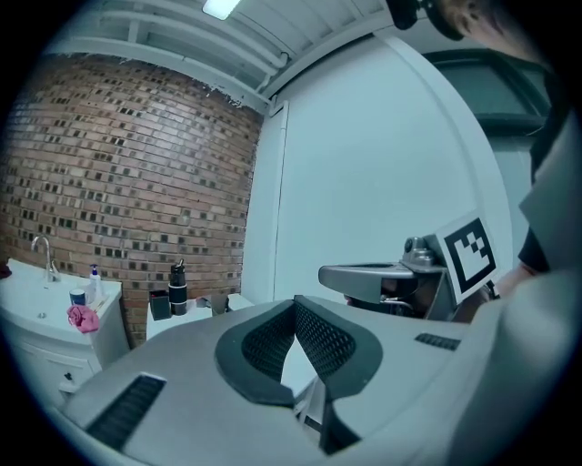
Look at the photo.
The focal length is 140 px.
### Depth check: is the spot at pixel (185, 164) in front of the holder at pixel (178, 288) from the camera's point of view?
No.

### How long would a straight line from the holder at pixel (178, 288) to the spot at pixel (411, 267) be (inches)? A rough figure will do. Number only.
32

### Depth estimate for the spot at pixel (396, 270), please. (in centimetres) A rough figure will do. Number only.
11

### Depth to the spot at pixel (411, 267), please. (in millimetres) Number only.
106

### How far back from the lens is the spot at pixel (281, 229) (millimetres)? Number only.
793

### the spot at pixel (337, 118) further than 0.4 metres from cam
Yes.

